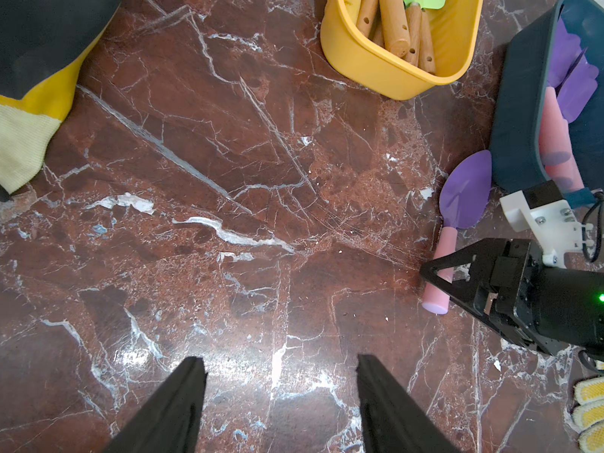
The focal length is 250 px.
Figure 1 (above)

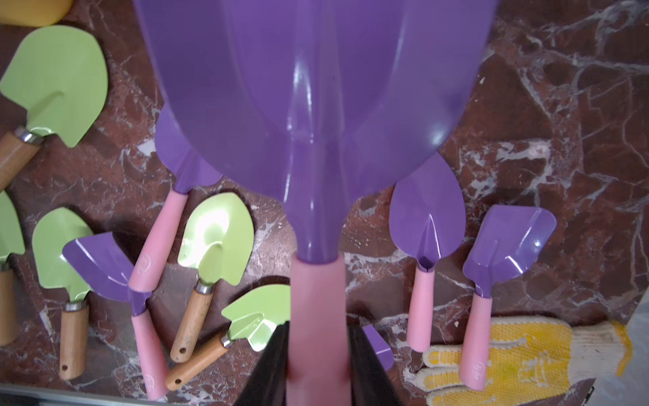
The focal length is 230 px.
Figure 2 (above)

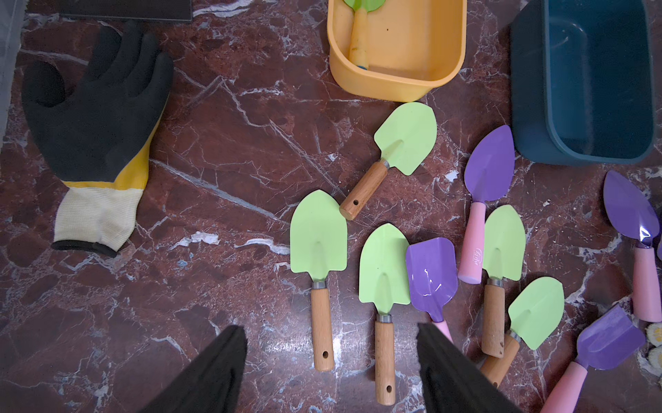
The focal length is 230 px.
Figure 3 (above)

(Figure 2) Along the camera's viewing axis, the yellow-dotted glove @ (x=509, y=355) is 27.5 centimetres out.
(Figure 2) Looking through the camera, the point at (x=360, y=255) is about 25.8 centimetres away.
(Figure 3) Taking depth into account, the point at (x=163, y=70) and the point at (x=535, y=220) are 52.3 centimetres apart.
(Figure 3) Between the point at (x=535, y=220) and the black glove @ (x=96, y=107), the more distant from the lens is the point at (x=535, y=220).
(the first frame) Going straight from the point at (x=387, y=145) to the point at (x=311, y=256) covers 16.1 centimetres.
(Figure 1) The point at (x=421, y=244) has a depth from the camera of 33.8 centimetres.
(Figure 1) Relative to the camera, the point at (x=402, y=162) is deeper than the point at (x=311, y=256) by 4.8 centimetres.
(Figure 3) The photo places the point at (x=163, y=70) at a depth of 25.3 centimetres.
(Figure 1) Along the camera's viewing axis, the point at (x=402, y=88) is 29.3 centimetres out.
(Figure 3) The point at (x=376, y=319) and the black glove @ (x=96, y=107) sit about 38.5 centimetres from each other.
